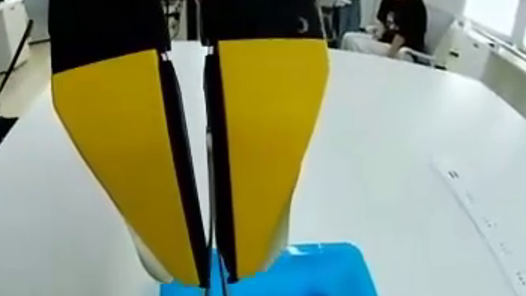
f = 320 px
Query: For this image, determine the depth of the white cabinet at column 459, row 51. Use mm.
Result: 2355 mm.
